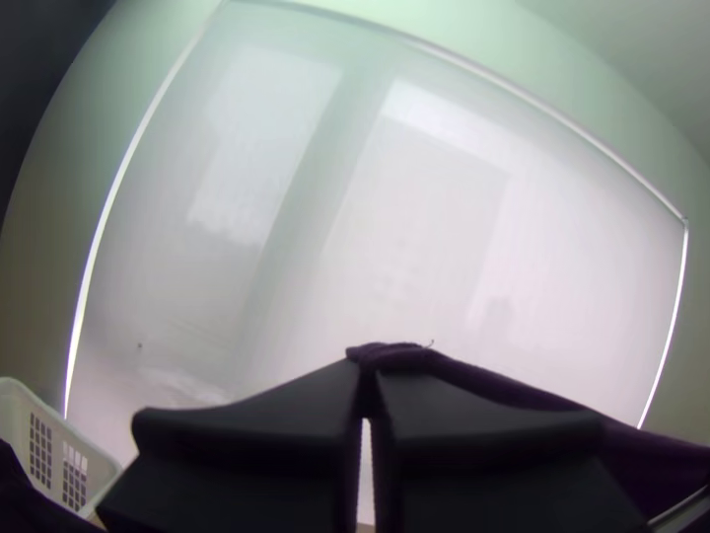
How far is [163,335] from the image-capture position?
760 mm

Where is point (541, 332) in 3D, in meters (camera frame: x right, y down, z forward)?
(0.493, 0.172, 0.792)

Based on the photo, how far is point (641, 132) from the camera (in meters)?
0.82

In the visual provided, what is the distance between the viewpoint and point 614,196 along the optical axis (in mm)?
818

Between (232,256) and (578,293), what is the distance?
0.92 meters

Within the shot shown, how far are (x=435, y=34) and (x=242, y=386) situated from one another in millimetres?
1108

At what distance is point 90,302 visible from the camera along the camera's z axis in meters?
0.76

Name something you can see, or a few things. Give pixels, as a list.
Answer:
- shirt (506, 391)

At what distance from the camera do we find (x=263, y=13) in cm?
81.4

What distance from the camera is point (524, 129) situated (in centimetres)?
81.8

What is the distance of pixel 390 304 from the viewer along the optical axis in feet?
2.57

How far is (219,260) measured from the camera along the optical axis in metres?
0.78

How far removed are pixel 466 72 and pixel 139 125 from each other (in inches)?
37.51

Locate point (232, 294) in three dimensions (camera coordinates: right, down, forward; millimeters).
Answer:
(-292, 66, 773)

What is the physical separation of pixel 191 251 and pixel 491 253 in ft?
2.44
